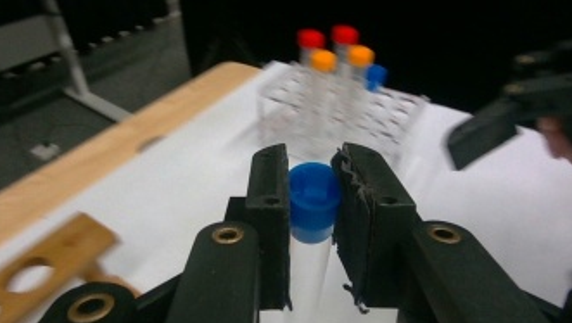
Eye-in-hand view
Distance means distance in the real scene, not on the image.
Measure the straight-line distance from point 25,170 to point 337,194. Roughly is fine. 1.54 m.
Report the depth value at point 553,220. Roughly is fine. 0.35 m.
Depth check: which is nearer the camera, point 337,194 or point 209,156? Point 337,194.
distance camera point 446,92
Roughly is fine. 1.05 m.
What's the camera's distance to point 476,56? Roughly is fine. 0.95 m.
Point 543,194 and point 25,170: which is further from the camera? Point 25,170.
